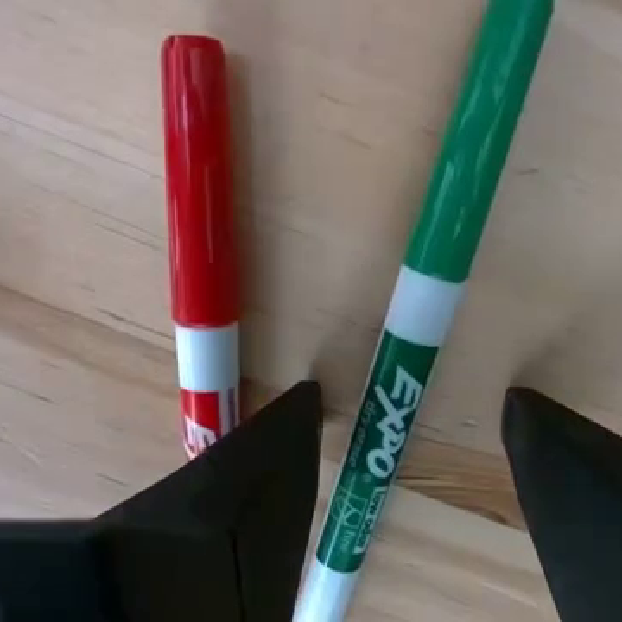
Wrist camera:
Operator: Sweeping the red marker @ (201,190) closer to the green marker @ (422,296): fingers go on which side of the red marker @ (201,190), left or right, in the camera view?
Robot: left
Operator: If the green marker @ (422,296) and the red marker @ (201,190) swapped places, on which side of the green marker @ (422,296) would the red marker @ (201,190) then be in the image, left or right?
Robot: right
